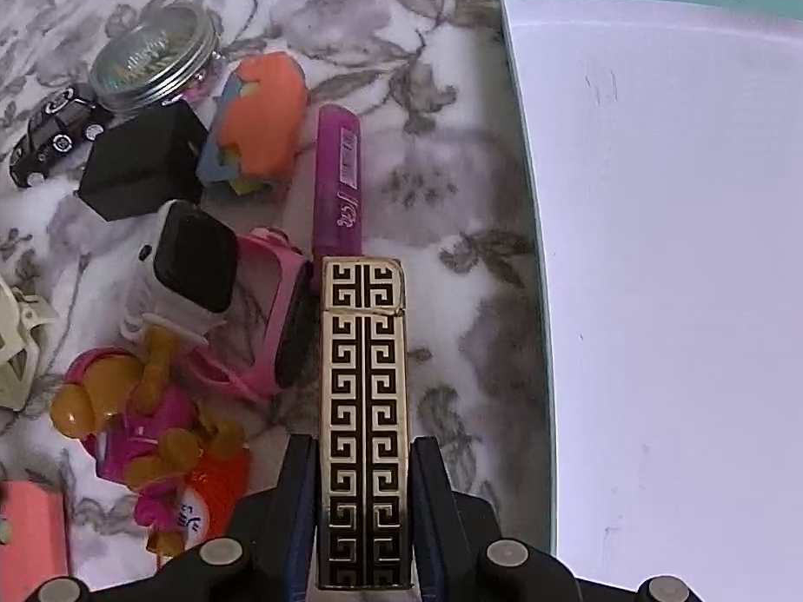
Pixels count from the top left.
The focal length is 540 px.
Question: I'm wondering whether the gold-and-black patterned bar near 362,420 is less wide than 1.8 inches. (Y/N)
Answer: Y

